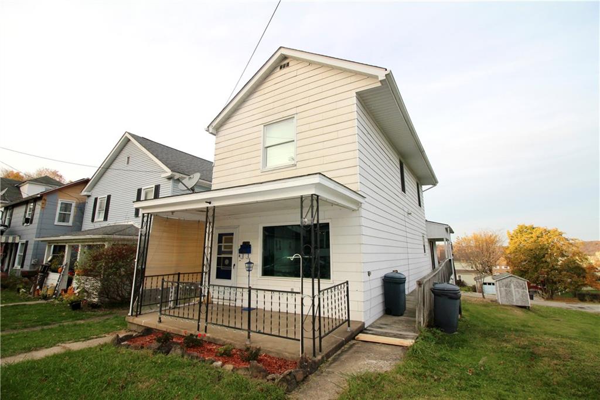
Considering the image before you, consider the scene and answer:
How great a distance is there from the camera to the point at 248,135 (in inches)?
330

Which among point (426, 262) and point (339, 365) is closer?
point (339, 365)

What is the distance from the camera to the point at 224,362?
4.17 m

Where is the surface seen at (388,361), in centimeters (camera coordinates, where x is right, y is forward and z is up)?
(146, 413, -265)

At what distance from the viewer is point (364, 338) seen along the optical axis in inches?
202

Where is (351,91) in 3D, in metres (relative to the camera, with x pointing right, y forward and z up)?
(1.37, 6.73, 2.90)

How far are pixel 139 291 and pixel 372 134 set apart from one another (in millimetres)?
8036

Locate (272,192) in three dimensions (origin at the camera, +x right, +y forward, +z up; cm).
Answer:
(-56, 504, 15)

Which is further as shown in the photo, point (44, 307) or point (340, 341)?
point (44, 307)

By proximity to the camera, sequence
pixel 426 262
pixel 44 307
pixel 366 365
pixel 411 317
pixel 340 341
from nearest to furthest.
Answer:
pixel 366 365 → pixel 340 341 → pixel 411 317 → pixel 44 307 → pixel 426 262

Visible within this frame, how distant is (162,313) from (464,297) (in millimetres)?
14626

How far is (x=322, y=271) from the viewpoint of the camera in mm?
6270

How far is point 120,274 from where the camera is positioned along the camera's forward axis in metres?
10.1

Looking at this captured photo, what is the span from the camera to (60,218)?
18250 mm

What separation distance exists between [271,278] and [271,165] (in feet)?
10.9

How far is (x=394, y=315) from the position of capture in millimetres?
6645

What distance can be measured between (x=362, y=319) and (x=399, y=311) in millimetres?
1656

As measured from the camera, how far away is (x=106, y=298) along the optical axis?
10086 mm

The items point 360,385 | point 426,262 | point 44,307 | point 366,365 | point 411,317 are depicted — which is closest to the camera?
point 360,385

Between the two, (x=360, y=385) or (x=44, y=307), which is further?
(x=44, y=307)

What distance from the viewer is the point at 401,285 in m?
6.64

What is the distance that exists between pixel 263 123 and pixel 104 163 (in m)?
14.4

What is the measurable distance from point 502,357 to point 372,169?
480 centimetres
